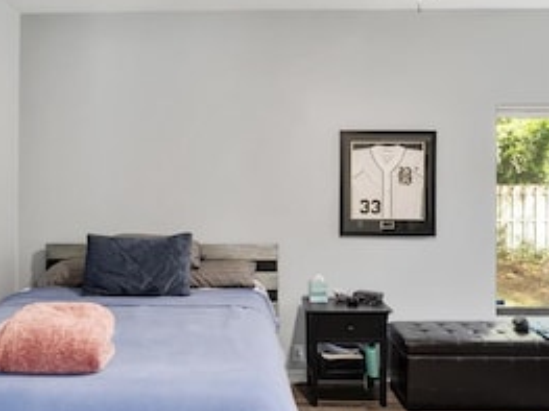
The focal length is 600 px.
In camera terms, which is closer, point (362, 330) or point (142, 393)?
point (142, 393)

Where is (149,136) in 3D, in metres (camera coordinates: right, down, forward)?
(-0.90, -0.49, 4.20)

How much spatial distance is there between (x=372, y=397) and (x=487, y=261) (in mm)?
1291

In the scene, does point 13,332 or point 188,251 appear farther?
point 188,251

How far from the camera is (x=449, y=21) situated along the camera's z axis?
430cm

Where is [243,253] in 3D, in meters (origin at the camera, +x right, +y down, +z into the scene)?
(-0.23, 0.33, 4.18)

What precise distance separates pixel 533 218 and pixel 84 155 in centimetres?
331

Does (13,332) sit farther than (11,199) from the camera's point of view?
No

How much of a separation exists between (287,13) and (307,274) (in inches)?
73.0

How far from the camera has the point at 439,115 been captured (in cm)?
432

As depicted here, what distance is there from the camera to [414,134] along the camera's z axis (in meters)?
4.30

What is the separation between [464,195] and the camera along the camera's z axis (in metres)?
4.37

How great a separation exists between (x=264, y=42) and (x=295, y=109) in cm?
52

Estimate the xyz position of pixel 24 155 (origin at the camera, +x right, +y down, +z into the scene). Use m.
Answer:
(-1.79, -0.36, 4.16)

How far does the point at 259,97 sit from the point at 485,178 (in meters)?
1.71

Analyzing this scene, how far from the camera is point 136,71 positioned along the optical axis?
13.7ft

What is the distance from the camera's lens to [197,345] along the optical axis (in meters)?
2.40

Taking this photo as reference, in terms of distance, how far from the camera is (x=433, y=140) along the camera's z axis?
4316 millimetres

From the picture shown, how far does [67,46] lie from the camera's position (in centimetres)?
416

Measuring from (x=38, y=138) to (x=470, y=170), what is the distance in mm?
3085

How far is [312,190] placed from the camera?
4.28 m
